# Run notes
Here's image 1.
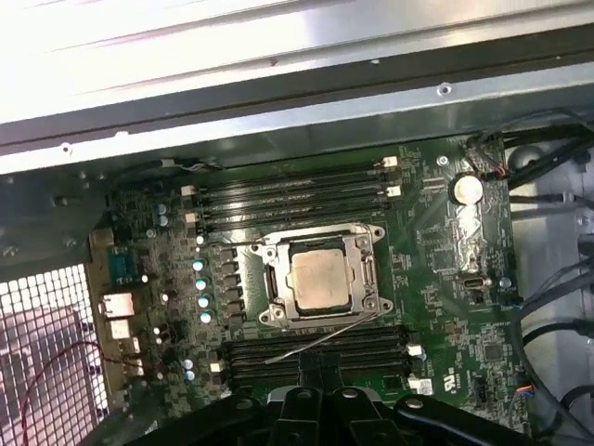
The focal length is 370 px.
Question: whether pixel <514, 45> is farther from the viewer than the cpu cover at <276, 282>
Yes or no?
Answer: No.

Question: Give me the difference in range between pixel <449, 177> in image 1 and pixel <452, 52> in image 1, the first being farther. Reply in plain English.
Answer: My estimate is 14.7 centimetres.

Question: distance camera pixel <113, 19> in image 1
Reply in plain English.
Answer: Somewhere near 30.8 centimetres.

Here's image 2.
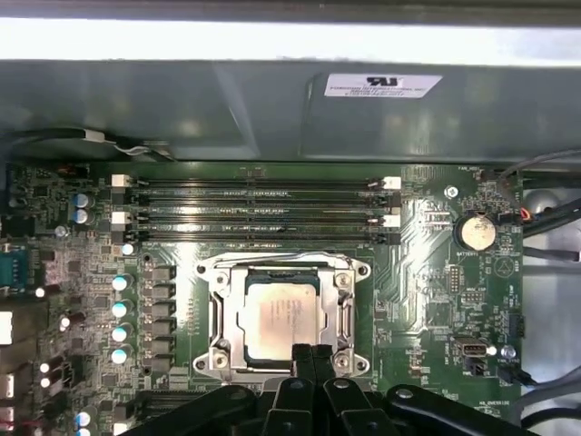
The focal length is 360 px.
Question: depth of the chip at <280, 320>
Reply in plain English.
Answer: 20.2 centimetres from the camera.

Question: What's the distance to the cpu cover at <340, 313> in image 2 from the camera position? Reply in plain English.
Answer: Estimated at 20.4 centimetres.

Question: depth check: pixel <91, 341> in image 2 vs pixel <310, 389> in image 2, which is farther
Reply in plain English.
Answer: Pixel <91, 341> in image 2 sits farther back.

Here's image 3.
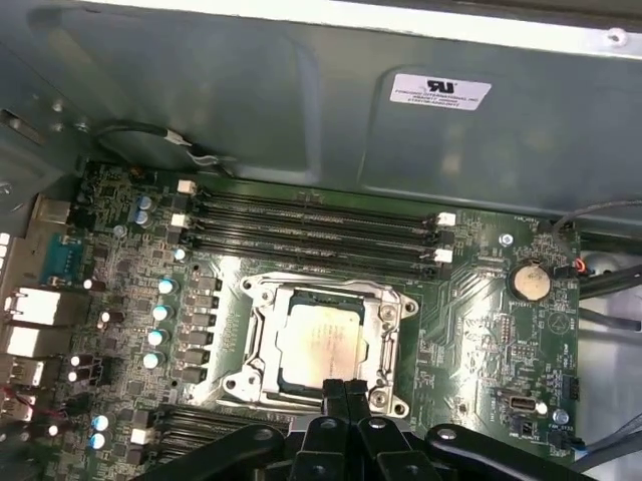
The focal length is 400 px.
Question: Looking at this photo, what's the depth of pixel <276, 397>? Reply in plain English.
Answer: The camera is 21.7 centimetres from pixel <276, 397>.

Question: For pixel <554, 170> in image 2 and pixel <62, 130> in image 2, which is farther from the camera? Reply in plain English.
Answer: That would be pixel <554, 170> in image 2.

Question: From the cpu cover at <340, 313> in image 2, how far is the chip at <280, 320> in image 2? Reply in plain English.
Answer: That's roughly 3.5 centimetres.

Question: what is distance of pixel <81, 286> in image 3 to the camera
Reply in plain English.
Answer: 23.2 centimetres from the camera.

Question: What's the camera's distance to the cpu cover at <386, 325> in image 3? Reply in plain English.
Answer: I'd estimate 22.0 centimetres.

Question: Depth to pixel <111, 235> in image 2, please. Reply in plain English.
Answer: Pixel <111, 235> in image 2 sits about 19.2 centimetres away.

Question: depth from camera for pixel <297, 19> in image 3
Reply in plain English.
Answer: 9.3 centimetres, roughly.

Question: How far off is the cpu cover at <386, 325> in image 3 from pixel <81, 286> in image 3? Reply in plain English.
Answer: Just about 17.8 centimetres.

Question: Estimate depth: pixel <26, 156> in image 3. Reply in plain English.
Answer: The camera is 17.2 centimetres from pixel <26, 156> in image 3.

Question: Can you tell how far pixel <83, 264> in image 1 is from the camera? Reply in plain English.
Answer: That's 26.0 centimetres.

